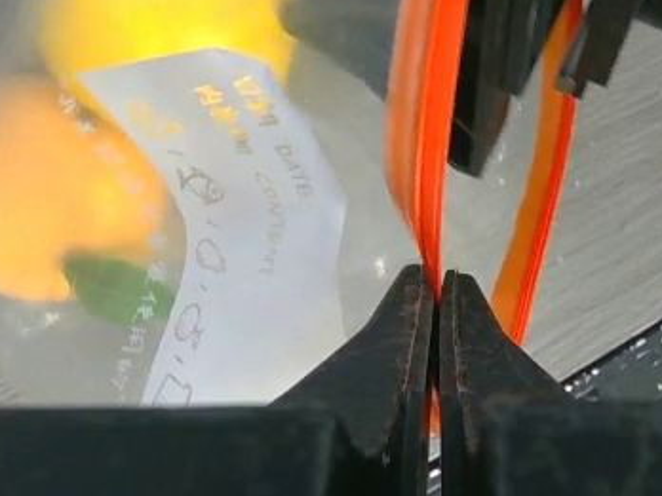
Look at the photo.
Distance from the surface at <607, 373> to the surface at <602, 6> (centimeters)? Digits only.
31.4

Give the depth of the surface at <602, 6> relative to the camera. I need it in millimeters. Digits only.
173

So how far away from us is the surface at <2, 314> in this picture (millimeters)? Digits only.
333

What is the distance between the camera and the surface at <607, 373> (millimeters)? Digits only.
437

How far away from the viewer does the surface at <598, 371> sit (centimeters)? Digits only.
43.4

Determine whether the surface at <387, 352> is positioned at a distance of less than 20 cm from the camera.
yes

